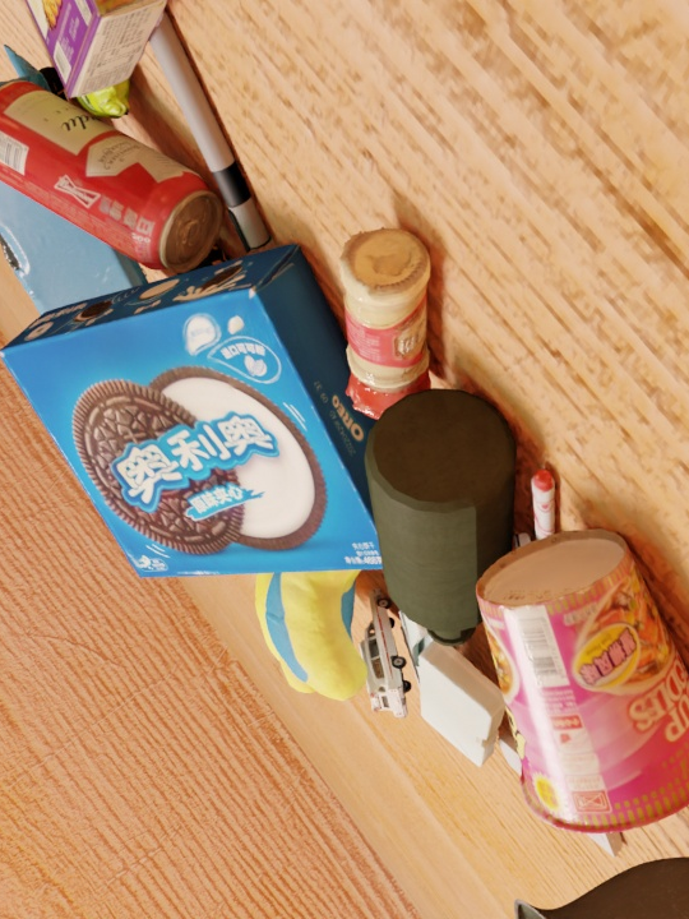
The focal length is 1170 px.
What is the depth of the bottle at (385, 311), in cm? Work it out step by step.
Opposite edges: (379, 228), (379, 417)
Actual span across the line of sight ≈ 9.0 cm
Span in the image = 417 - 228 = 189 px
Depth = focal length * actual span / span in the image = 1170 * 9.0 / 189 = 55.7 cm
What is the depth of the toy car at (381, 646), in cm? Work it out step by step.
Opposite edges: (374, 592), (397, 717)
Actual span across the line of sight ≈ 10.5 cm
Span in the image = sqrt((397 - 374)^2 + (717 - 592)^2) = 127 px
Depth = focal length * actual span / span in the image = 1170 * 10.5 / 127 = 96.7 cm
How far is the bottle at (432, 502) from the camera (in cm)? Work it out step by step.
Opposite edges: (443, 389), (443, 642)
Actual span across the line of sight ≈ 13.6 cm
Span in the image = 642 - 389 = 253 px
Depth = focal length * actual span / span in the image = 1170 * 13.6 / 253 = 62.9 cm
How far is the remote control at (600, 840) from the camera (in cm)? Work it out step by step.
Opposite edges: (498, 739), (621, 850)
Actual span across the line of sight ≈ 12.2 cm
Span in the image = sqrt((621 - 498)^2 + (850 - 739)^2) = 166 px
Depth = focal length * actual span / span in the image = 1170 * 12.2 / 166 = 86.0 cm
